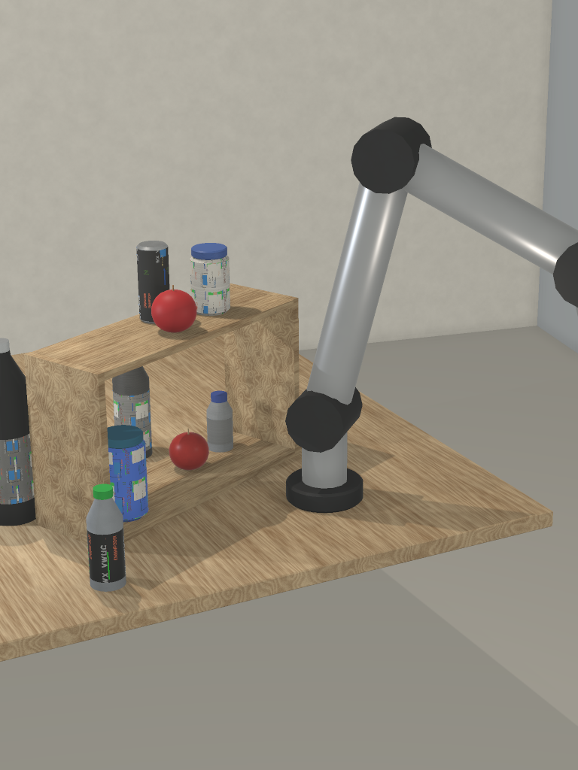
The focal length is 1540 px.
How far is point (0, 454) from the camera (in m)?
2.529
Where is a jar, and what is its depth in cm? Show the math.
Pixel: (128, 471)
Endpoints: (125, 425), (131, 521)
Size in pixels = sqrt((131 - 125)^2 + (521 - 425)^2) = 96 px
Physical size ≈ 15.9 cm
Depth = focal length * physical size / size in pixels = 1540 * 15.9 / 96 = 255.1 cm
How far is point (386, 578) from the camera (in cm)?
432.0
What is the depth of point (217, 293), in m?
2.640
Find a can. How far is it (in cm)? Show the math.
Pixel: (151, 275)
Endpoints: (137, 282), (168, 281)
Size in pixels = sqrt((168 - 137)^2 + (282 - 281)^2) = 31 px
Physical size ≈ 5.2 cm
Depth = focal length * physical size / size in pixels = 1540 * 5.2 / 31 = 258.3 cm
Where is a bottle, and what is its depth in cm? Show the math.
Pixel: (105, 541)
Endpoints: (102, 484), (108, 591)
Size in pixels = sqrt((108 - 102)^2 + (591 - 484)^2) = 107 px
Physical size ≈ 16.7 cm
Depth = focal length * physical size / size in pixels = 1540 * 16.7 / 107 = 240.4 cm
